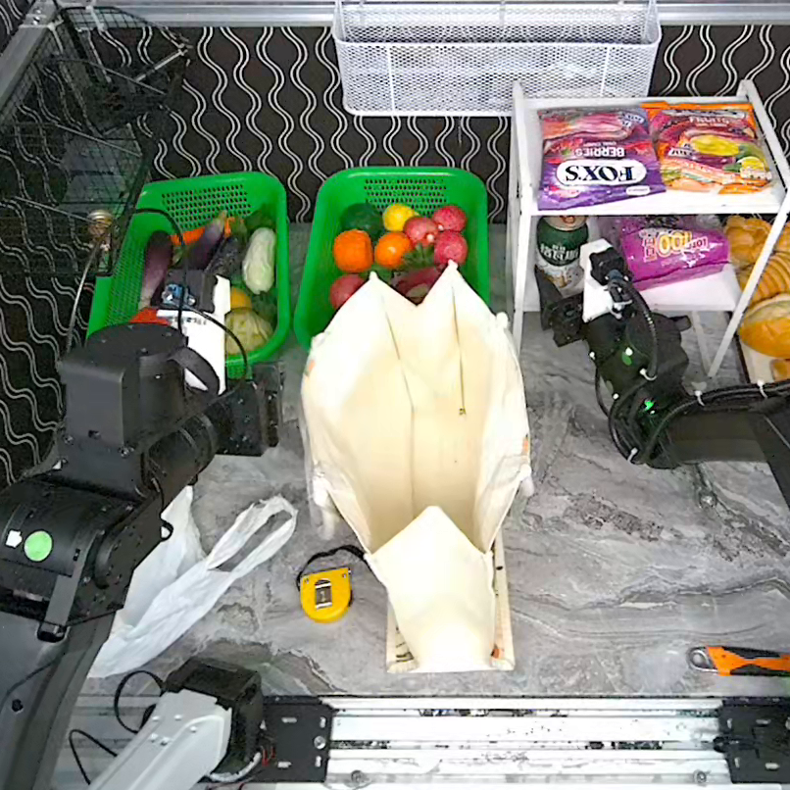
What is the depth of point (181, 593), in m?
0.794
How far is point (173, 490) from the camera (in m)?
0.483
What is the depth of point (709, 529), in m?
0.907
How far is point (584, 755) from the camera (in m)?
0.756
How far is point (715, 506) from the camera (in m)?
0.923
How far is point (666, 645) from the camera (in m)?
0.825
